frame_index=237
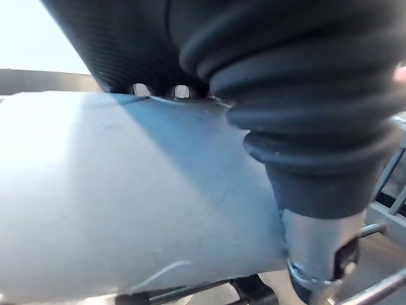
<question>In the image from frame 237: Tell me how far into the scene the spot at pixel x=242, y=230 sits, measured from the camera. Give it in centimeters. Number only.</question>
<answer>7.2</answer>
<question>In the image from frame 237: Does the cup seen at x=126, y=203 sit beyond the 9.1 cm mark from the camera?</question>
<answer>No.</answer>
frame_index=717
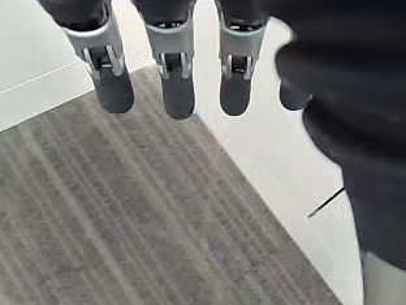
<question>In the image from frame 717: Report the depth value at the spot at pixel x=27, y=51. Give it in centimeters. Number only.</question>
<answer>60.5</answer>
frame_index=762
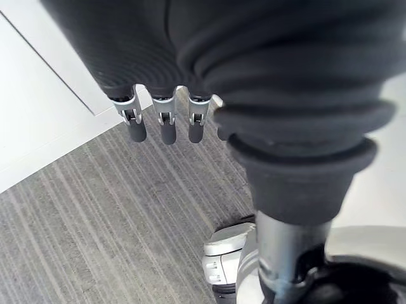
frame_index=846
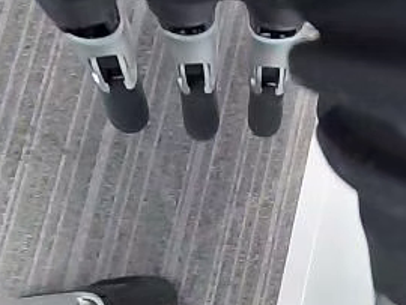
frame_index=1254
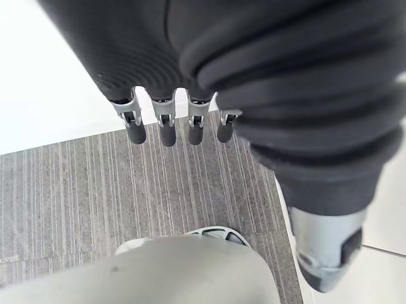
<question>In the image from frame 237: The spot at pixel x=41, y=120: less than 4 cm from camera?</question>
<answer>No.</answer>
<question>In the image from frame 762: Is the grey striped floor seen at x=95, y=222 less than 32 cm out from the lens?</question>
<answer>No.</answer>
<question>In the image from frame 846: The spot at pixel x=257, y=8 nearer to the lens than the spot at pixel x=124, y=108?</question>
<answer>Yes.</answer>
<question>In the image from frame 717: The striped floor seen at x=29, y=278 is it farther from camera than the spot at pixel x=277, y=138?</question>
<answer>Yes.</answer>
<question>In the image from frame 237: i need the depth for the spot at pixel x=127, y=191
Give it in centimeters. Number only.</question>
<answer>6.5</answer>
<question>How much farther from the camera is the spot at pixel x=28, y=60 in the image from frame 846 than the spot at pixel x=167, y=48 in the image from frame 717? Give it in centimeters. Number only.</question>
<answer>41.2</answer>
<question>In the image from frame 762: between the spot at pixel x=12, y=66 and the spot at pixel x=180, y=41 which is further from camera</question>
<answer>spot at pixel x=12, y=66</answer>
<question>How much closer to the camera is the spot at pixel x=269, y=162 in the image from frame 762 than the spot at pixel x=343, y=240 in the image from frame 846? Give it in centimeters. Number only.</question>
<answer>38.0</answer>
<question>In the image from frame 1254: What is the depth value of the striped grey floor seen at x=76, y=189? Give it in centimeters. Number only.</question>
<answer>65.5</answer>
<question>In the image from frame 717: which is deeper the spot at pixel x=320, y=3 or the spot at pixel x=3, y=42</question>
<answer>spot at pixel x=3, y=42</answer>
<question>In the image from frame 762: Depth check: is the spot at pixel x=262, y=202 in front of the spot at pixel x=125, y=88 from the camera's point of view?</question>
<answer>Yes.</answer>
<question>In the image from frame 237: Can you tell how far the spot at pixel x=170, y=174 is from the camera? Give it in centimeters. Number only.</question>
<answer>6.9</answer>
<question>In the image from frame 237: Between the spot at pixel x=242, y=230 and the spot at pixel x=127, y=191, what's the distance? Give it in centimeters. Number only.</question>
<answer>4.3</answer>
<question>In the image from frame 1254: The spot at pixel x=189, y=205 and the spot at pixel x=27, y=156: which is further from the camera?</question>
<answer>spot at pixel x=27, y=156</answer>
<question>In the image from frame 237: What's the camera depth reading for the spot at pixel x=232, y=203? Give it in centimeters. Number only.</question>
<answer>7.2</answer>
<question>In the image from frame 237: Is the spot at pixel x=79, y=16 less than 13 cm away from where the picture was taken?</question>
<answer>Yes.</answer>
